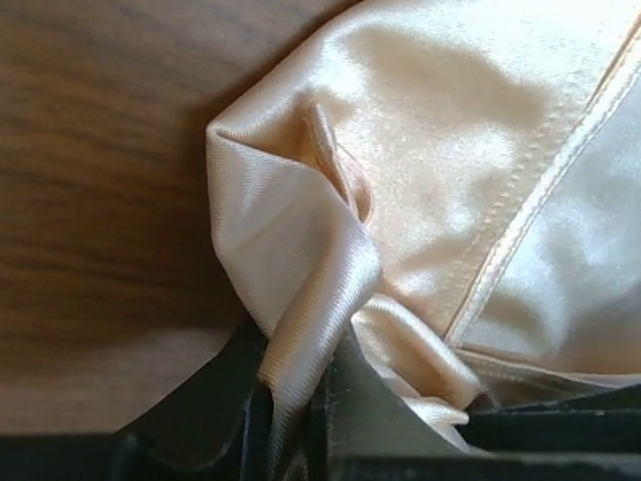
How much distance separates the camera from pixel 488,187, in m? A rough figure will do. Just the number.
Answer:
0.16
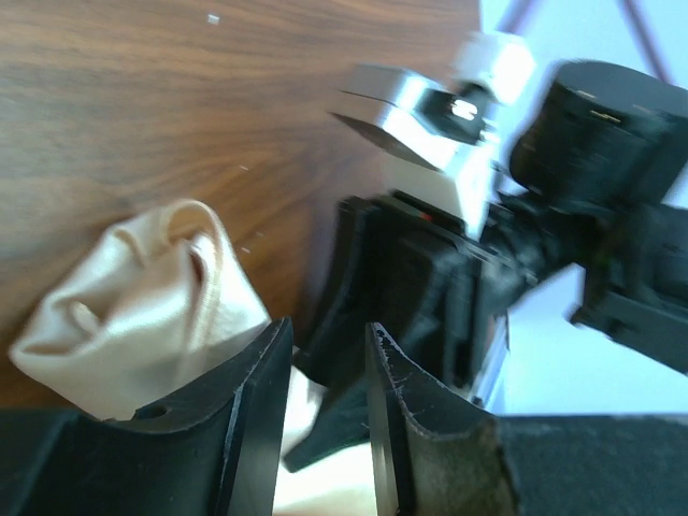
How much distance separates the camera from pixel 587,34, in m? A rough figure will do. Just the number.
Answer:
0.51
